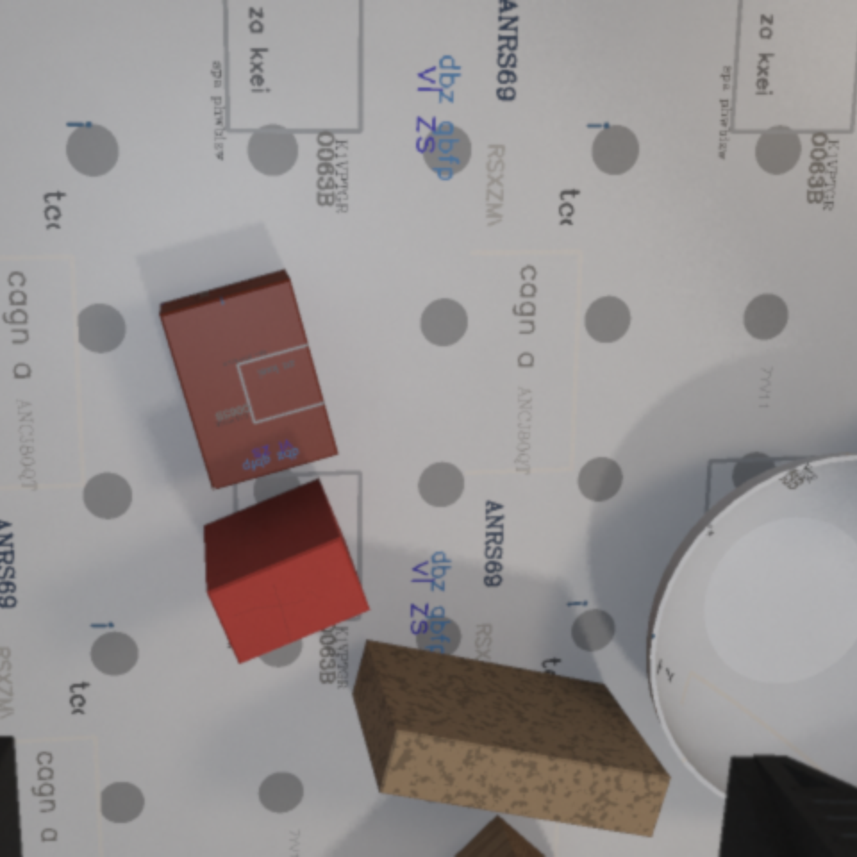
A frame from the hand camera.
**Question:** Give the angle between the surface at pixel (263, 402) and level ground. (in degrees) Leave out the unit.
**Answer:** 0

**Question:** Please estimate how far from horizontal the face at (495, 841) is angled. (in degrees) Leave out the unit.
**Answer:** 90

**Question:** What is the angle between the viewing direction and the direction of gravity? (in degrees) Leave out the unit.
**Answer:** 17

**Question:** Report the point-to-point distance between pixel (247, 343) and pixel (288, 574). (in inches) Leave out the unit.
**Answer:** 2.8

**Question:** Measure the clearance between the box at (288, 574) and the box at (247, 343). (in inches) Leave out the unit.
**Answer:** 0.5

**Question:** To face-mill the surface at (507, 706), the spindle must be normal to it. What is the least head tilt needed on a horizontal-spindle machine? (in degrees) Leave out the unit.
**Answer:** 0

